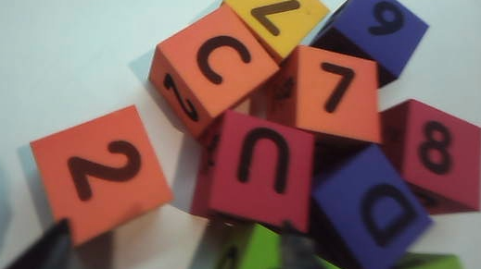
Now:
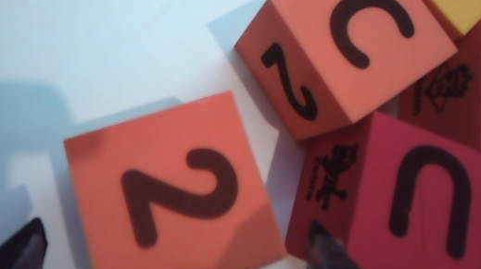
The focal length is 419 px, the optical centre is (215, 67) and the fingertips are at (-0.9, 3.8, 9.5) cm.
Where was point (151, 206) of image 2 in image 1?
[87, 177]
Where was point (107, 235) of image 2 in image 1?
[61, 194]
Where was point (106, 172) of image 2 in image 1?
[57, 159]
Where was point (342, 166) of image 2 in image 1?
[213, 147]
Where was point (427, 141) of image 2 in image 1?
[260, 125]
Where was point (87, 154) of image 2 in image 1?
[45, 150]
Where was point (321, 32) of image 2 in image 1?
[191, 64]
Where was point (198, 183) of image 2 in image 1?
[116, 161]
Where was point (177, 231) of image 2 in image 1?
[104, 190]
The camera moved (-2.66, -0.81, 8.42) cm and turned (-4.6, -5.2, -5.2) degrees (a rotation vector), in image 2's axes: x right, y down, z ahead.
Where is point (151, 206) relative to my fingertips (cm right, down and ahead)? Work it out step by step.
In image 1: (87, 177)
Lens distortion: small
Corrected for the turn = (87, 177) rotated by (4.6, 5.2, 5.2) degrees = (122, 130)
Disparity in y = 130 - 206 = -76 px
Pixels from centre = 130 - 67 = 63 px
Depth = (focal length × move down - pixels from centre × move ahead) / disparity = (419 × (-0.81) - 63 × 8.42) / (-76) = (-339.39 - 530.46) / (-76) = -869.85 / (-76) = 11.4 cm
Right of the camera = (x - centre x) × depth / focal length = (151 - 215) × 11.4 / 419 = -1.7 cm
Down from the camera = (y - centre y) × depth / focal length = (206 - 67) × 11.4 / 419 = 3.8 cm
From the fingertips = (right, down, depth) - fingertips = (-1.7, 3.8, 11.4) - (-0.9, 3.8, 9.5) = (-0.8, 0.0, 1.9) cm
If I closed now, would that point be between the fingertips? no
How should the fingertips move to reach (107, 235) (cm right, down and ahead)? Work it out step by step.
In image 1: (61, 194)
Lens distortion: small
Corrected for the turn = (61, 194) rotated by (4.6, 5.2, 5.2) degrees = (97, 143)
Disparity in y = 143 - 235 = -92 px
Pixels from centre = 143 - 67 = 76 px
Depth = (focal length × move down - pixels from centre × move ahead) / disparity = (419 × (-0.81) - 76 × 8.42) / (-92) = (-339.39 - 639.92) / (-92) = -979.31 / (-92) = 10.6 cm
Right of the camera = (x - centre x) × depth / focal length = (107 - 215) × 10.6 / 419 = -2.7 cm
Down from the camera = (y - centre y) × depth / focal length = (235 - 67) × 10.6 / 419 = 4.3 cm
From the fingertips = (right, down, depth) - fingertips = (-2.7, 4.3, 10.6) - (-0.9, 3.8, 9.5) = (-1.8, 0.5, 1.1) cm
If I closed now, would that point be between the fingertips? maybe
